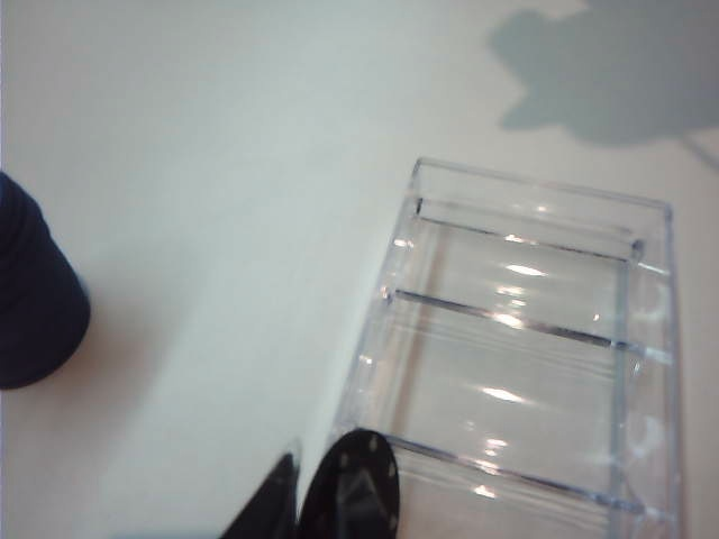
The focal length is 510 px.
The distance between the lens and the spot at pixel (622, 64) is 21.6 centimeters.
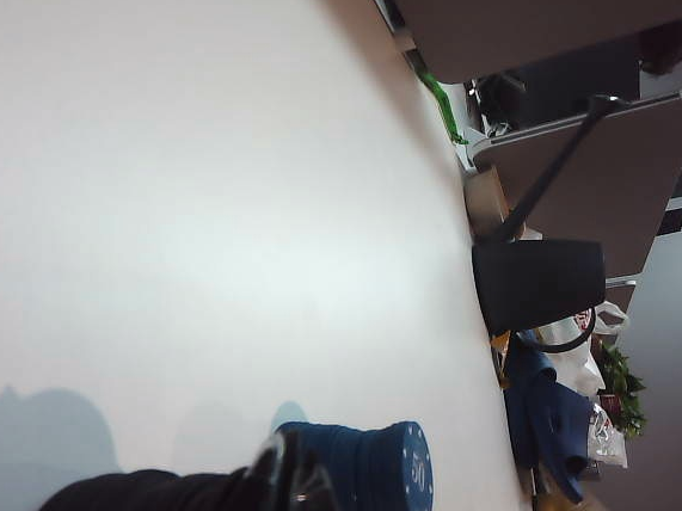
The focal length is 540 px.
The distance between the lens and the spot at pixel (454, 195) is 78.0 centimeters.
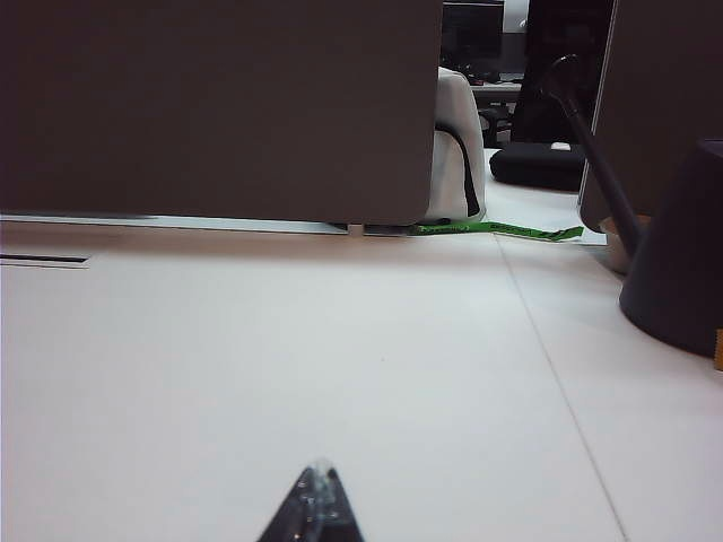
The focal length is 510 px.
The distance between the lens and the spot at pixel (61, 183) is 72.8 centimeters.
